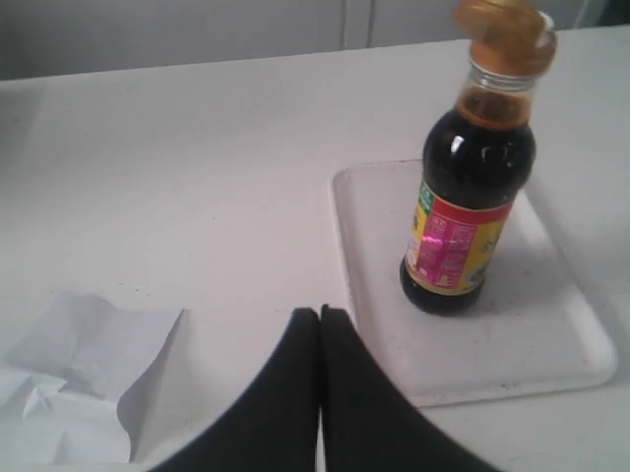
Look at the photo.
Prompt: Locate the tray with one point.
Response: (522,344)

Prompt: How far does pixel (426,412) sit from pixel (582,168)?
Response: About 332 millimetres

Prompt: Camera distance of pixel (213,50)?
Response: About 1036 millimetres

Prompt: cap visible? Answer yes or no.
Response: Yes

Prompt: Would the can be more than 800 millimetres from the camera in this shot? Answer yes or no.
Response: Not in view

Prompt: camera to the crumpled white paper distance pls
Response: About 347 millimetres

